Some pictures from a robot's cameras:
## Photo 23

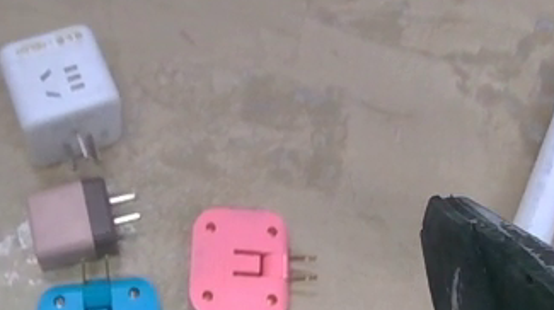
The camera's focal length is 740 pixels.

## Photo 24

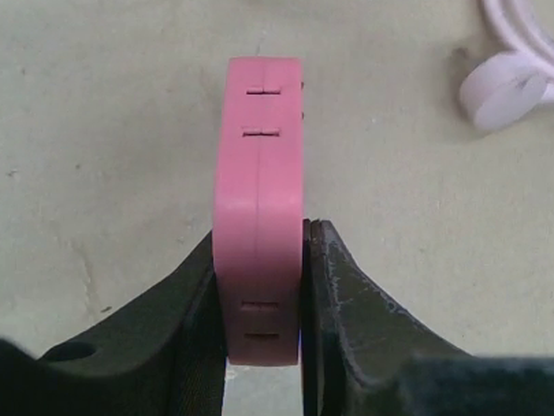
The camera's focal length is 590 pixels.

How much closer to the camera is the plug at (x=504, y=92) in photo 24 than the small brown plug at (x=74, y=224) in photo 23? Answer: 14.5 centimeters
